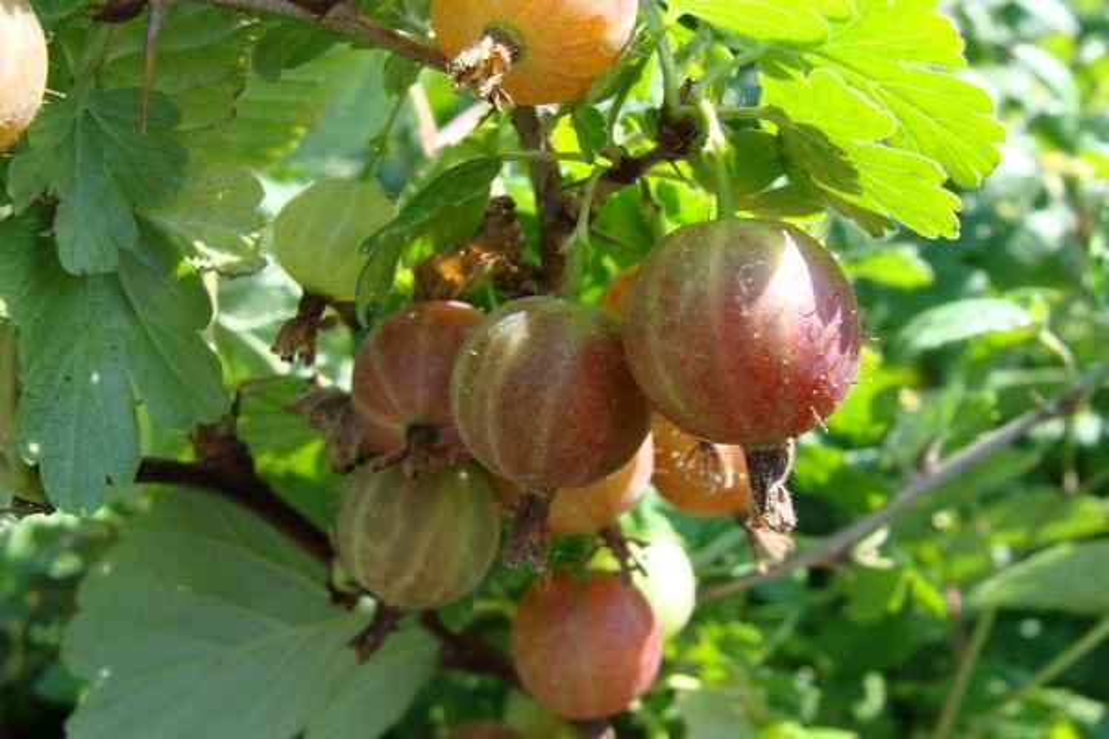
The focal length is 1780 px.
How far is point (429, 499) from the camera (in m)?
0.17
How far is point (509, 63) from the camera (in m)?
0.14
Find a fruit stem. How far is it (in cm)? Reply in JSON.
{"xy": [579, 242], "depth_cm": 15.5}
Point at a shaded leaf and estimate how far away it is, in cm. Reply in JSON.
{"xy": [414, 218], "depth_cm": 15.1}
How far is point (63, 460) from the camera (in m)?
0.16
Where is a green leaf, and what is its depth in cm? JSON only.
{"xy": [853, 152], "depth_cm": 15.2}
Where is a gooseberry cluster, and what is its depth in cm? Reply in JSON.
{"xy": [590, 442], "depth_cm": 14.6}
